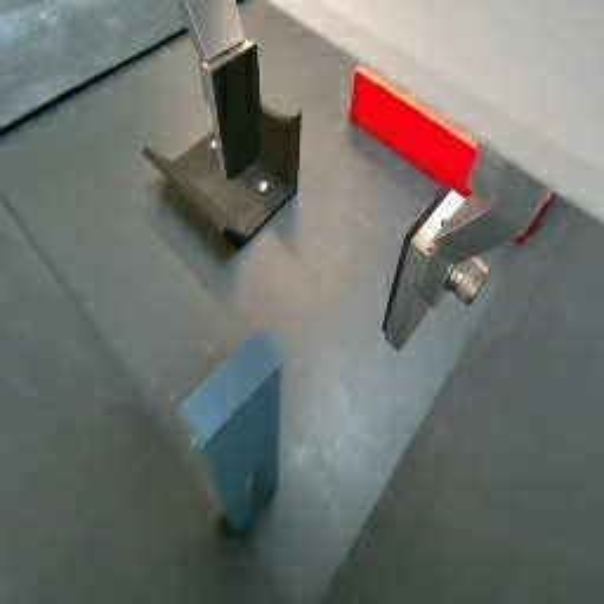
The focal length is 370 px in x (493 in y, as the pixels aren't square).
**Question:** closest to cam between the point at <572, 326> and the point at <480, 230>?
**Answer:** point at <480, 230>

**Question:** Give me the range from the camera to the point at <534, 100>. (in millimetres) Just the number.
**Answer:** 63

**Question:** Verify: the point at <600, 345> has smaller depth from the camera than the point at <583, 267>. Reply YES or NO.
**Answer:** YES

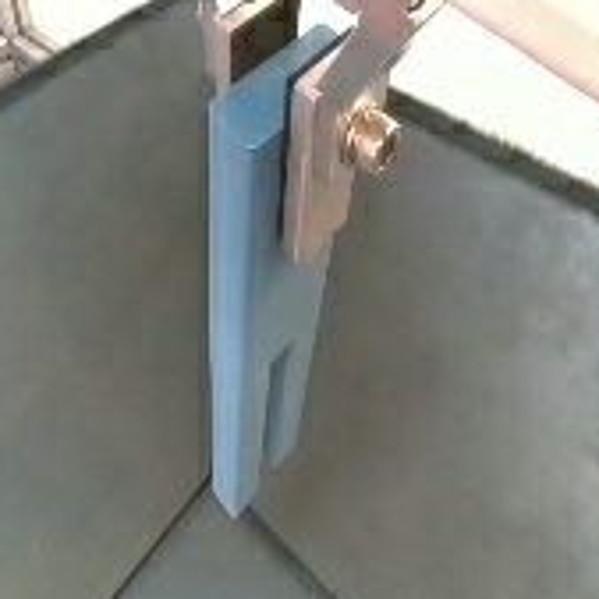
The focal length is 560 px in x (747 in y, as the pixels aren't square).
**Question:** Give me the range from the camera to the point at <402, 572>. (in millimetres) Just the number.
**Answer:** 303

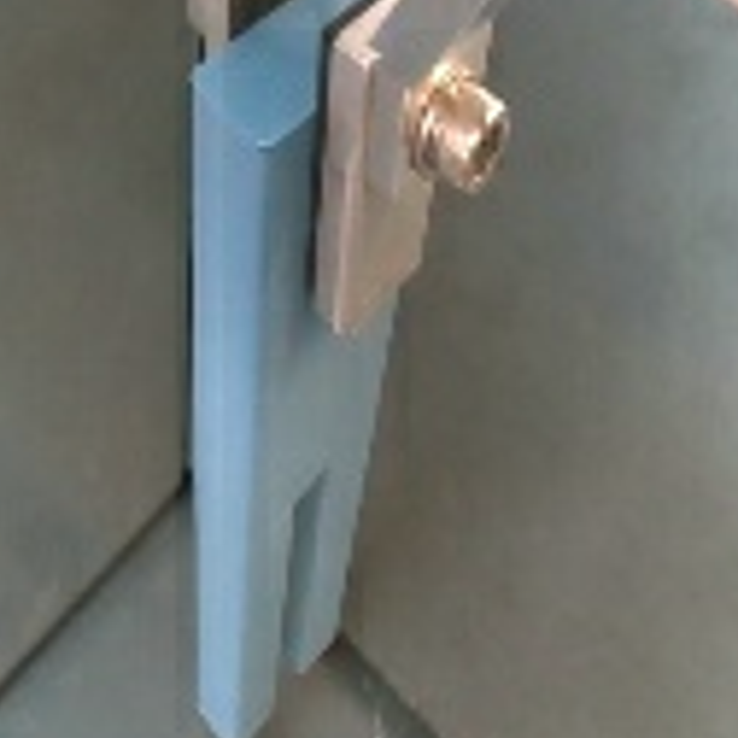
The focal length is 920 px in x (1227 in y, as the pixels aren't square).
**Question:** Give me the range from the camera to the point at <571, 231>. (in millimetres) Just the number.
**Answer:** 260

